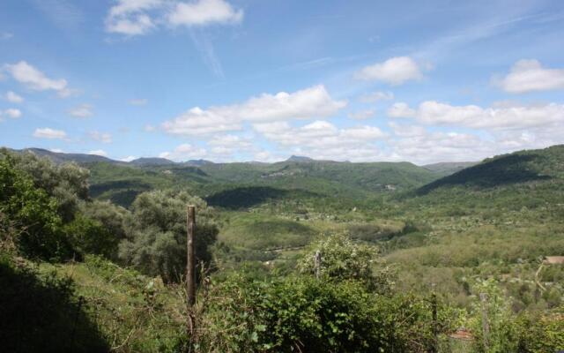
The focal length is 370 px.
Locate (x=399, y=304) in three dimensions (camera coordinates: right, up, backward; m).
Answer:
(3.42, -3.70, -10.70)

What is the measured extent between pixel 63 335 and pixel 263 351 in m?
3.84

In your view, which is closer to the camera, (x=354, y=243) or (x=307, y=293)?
(x=307, y=293)

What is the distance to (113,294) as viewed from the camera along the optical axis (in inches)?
404

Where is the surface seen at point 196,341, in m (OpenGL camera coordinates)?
(-1.64, -3.13, -7.01)

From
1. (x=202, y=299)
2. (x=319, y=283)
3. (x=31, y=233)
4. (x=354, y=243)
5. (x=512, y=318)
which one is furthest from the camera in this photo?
(x=354, y=243)

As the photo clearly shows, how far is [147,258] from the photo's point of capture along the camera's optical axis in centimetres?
2650

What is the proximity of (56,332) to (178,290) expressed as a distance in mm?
2358

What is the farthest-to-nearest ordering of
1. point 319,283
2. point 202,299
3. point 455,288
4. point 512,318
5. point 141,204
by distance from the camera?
1. point 455,288
2. point 141,204
3. point 512,318
4. point 319,283
5. point 202,299

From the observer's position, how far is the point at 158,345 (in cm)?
728

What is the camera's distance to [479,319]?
38.1ft

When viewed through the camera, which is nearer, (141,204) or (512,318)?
(512,318)

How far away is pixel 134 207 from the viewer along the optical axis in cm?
2931

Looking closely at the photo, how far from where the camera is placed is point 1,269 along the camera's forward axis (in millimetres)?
8406

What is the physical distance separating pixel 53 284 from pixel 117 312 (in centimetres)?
174

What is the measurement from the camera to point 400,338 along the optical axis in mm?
10055

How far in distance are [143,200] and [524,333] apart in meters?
25.3

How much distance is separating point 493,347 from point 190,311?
29.6ft

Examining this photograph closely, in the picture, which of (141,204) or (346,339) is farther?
(141,204)

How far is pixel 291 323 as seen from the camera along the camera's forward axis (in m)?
7.75

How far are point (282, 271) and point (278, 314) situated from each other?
3.00m

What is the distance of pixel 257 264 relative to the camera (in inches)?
583

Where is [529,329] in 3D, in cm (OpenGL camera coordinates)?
(726, -449, -1081)
